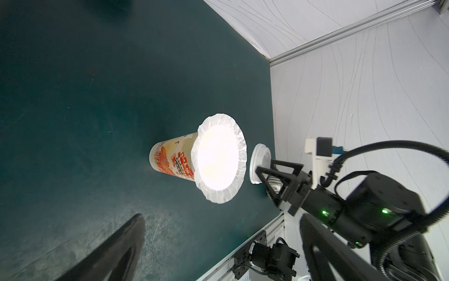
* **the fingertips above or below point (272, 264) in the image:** above
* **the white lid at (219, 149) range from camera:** 21.7 cm
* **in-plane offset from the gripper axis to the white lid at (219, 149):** left: 0.5 cm / down: 2.4 cm
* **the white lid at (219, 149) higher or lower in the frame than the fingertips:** higher
